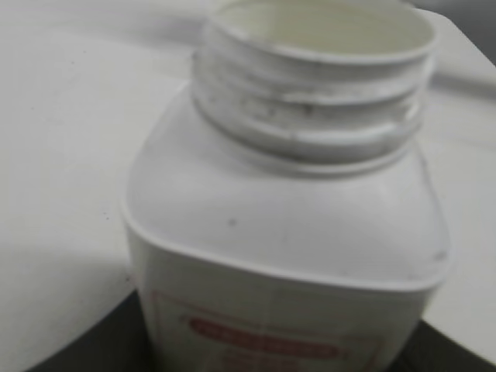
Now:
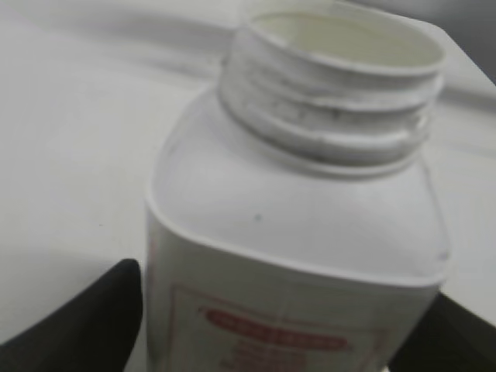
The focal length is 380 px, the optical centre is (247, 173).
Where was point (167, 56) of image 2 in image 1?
[167, 47]
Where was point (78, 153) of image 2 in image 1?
[79, 144]
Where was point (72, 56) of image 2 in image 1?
[72, 48]
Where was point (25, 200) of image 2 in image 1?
[26, 192]
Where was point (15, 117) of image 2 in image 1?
[16, 109]
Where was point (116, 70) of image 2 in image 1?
[116, 62]
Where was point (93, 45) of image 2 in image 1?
[93, 36]
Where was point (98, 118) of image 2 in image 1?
[98, 110]
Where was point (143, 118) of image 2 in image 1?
[144, 109]
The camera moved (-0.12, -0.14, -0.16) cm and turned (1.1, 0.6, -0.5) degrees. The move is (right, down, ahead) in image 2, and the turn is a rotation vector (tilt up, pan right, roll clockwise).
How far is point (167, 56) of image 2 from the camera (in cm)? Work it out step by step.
Match in image 1: (167, 47)
Lens distortion: small
Corrected for the turn = (167, 47) rotated by (-1.1, -0.6, 0.5) degrees = (164, 54)
Parallax in x = 164 - 167 = -3 px, too small to triangulate
Depth by eye ≈ 32.6 cm
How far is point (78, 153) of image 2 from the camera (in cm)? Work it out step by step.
Match in image 1: (79, 144)
Lens distortion: small
Corrected for the turn = (79, 144) rotated by (-1.1, -0.6, 0.5) degrees = (75, 150)
Parallax in x = 75 - 78 = -3 px, too small to triangulate
Depth by eye ≈ 21.2 cm
